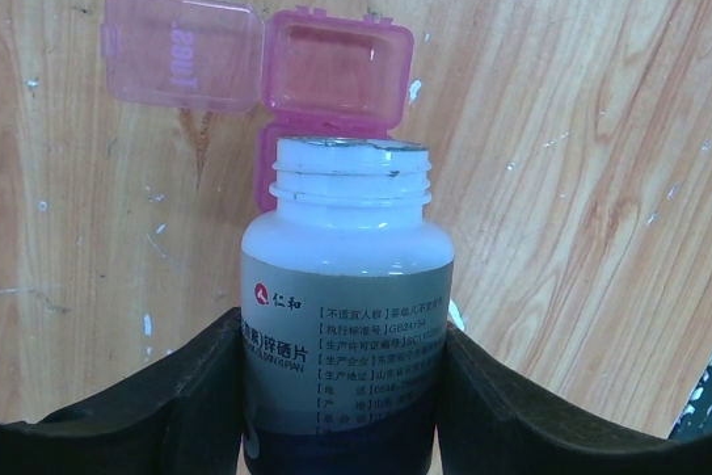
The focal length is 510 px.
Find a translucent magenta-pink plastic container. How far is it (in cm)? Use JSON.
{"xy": [329, 76], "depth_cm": 15.7}
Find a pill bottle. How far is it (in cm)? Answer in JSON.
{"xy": [346, 270], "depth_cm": 10.1}
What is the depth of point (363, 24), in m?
0.15
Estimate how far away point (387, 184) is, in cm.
10.4
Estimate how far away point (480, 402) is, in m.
0.09
